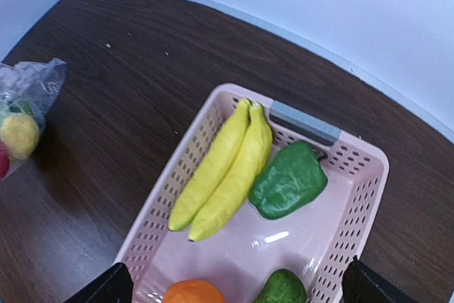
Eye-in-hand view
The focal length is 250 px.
(1) To move the round yellow toy onto the spot of the green pepper located at (294, 178) by the shortest path, which way does it go in the image, right or left?
A: left
B: right
Solution: B: right
(2) Does the round yellow toy come after or before the image centre in a right-to-left scan?
A: after
B: before
Solution: A: after
